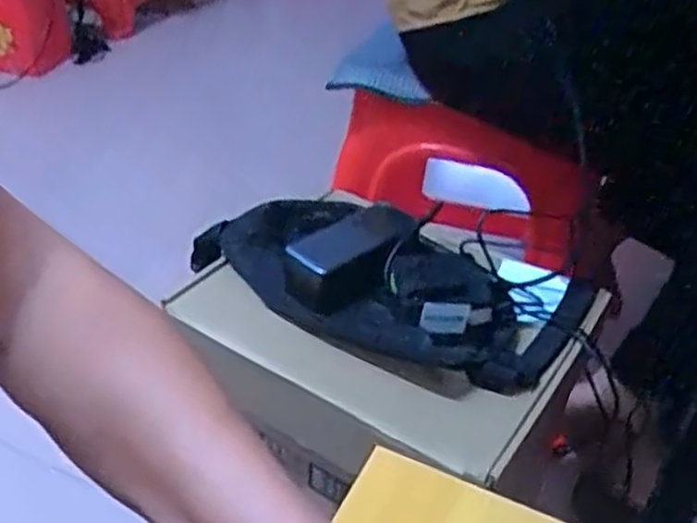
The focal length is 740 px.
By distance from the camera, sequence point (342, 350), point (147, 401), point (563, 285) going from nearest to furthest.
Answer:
point (147, 401)
point (342, 350)
point (563, 285)

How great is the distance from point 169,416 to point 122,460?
2.9cm

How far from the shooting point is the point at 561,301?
68.4cm

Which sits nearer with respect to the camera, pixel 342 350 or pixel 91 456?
pixel 91 456

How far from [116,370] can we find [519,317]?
443mm

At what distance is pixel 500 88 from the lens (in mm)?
828

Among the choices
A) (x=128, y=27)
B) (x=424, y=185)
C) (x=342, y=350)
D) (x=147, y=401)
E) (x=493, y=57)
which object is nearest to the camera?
(x=147, y=401)

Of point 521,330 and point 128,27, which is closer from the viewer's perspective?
point 521,330

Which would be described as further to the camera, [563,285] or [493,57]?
[493,57]

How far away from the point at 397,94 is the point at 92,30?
76.39 inches

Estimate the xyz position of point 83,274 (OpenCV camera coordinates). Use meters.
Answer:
(-0.108, 0.005, 0.301)

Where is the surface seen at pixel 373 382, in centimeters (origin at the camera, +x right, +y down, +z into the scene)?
(2.1, 10.1, 61.8)

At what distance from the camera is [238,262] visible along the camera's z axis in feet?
2.28

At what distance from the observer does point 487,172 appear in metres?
0.83

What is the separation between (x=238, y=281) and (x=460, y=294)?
21.6 cm

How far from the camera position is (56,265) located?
0.30 metres

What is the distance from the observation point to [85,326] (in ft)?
0.93

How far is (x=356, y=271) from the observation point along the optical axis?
628 mm

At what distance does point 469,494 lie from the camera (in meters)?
0.33

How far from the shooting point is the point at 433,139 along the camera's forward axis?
85.6 centimetres

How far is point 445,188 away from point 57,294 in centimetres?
67.3

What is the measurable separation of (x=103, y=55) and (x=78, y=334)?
2340mm

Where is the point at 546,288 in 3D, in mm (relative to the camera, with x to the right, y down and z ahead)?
(185, 25, 685)
